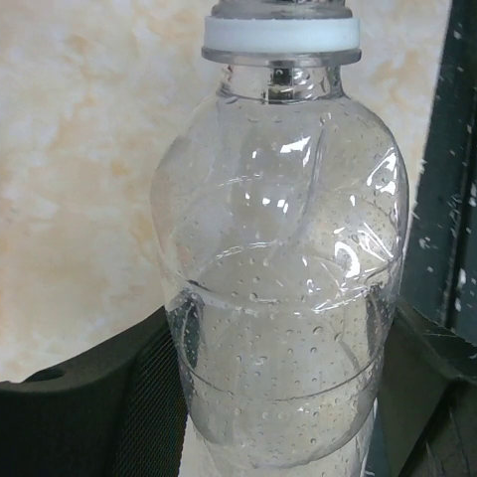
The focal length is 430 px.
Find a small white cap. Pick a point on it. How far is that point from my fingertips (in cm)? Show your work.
Where the fingertips would meet: at (286, 294), depth ~ 14.9 cm
Small white cap: at (312, 35), depth ~ 8.4 cm
Forward = object depth - fingertip depth = 8.4 - 14.9 = -6.5 cm
Right of the fingertips ~ 0.5 cm
Down from the fingertips ~ -5.9 cm
Straight-line distance = sqrt(forward**2 + right**2 + down**2) = sqrt((-6.5)**2 + 0.5**2 + (-5.9)**2) = 8.8 cm
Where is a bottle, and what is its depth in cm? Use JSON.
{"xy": [280, 186], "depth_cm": 8.5}
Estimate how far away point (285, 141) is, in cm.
8.6
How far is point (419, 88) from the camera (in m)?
0.334
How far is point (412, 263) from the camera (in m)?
0.300
